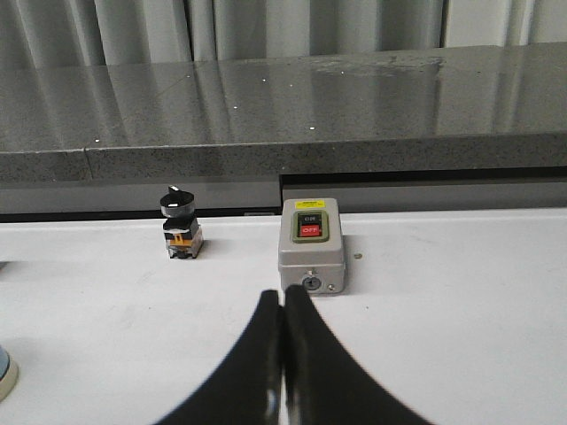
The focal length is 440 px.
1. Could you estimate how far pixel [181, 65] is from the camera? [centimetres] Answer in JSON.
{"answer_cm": 100.8}
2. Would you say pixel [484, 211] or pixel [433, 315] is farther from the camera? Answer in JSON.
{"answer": "pixel [484, 211]"}
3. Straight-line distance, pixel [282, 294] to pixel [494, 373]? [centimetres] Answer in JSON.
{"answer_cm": 16.6}
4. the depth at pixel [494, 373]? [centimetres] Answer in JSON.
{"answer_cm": 30.9}
